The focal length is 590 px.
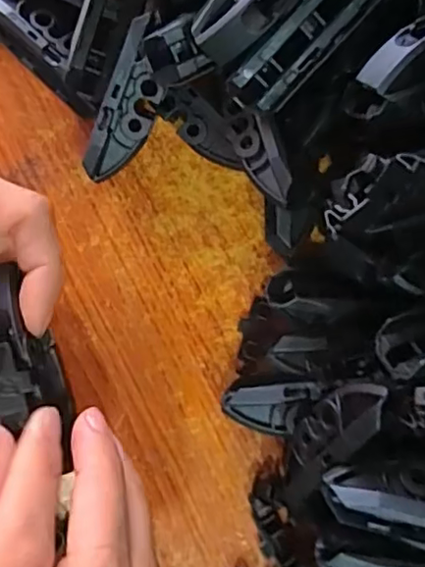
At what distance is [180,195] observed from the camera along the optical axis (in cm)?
25.4

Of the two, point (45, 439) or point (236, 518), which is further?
point (236, 518)

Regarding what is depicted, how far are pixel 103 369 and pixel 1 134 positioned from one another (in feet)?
0.359

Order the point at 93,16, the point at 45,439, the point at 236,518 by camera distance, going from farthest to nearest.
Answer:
the point at 236,518
the point at 93,16
the point at 45,439

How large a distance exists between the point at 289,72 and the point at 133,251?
0.328ft

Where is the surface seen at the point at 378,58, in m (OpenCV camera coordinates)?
(0.055, -0.074, 0.185)

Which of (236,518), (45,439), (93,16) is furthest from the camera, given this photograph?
(236,518)

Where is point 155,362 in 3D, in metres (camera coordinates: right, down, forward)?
(-0.023, 0.030, 0.250)

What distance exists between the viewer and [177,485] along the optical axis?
0.816ft

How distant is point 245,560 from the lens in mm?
248

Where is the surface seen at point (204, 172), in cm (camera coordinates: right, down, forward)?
(-0.3, -4.9, 25.4)

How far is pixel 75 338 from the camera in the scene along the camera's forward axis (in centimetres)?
25.0

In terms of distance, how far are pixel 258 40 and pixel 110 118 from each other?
0.068 metres

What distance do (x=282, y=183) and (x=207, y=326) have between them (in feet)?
0.242

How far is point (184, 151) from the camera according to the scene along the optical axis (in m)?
0.254

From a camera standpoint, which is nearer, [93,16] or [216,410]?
[93,16]

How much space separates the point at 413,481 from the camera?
199 mm

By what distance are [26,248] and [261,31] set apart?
0.346 ft

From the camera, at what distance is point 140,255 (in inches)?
9.93

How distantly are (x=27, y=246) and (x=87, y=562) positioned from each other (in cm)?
9.2

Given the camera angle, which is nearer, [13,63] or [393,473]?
[393,473]

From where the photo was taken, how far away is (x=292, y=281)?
23.8cm

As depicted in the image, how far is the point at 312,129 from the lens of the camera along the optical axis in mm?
226
